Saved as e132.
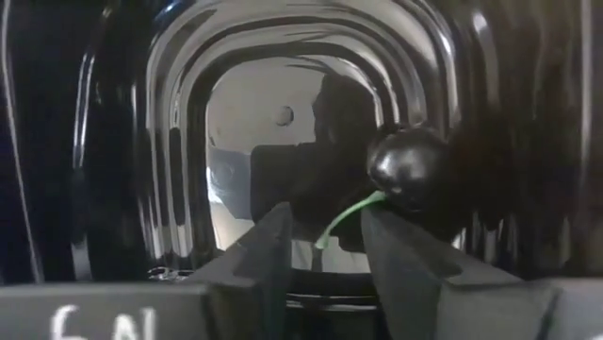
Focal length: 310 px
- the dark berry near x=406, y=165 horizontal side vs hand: Right
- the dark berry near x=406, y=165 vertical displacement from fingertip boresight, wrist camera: Up: 2 cm
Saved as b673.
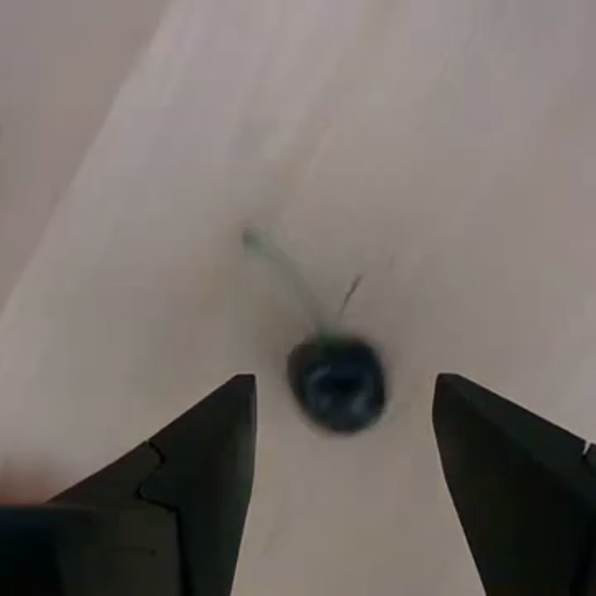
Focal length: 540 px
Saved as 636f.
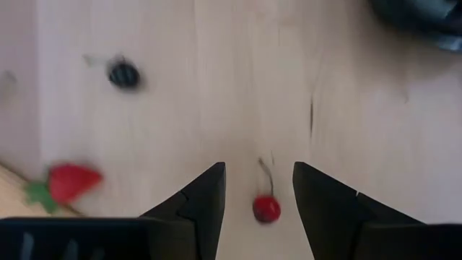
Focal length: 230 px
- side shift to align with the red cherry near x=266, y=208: Right: 2 cm
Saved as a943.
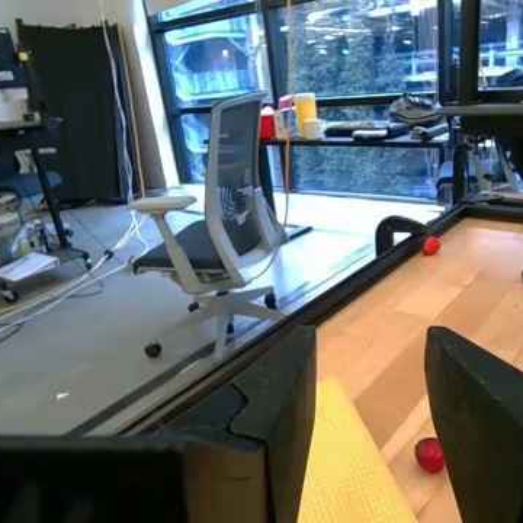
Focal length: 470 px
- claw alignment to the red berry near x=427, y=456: Right: 5 cm / down: 17 cm
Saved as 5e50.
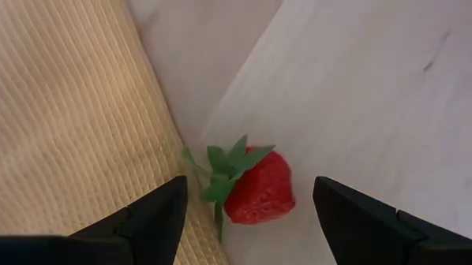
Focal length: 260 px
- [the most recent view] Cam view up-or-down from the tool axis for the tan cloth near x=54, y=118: Up
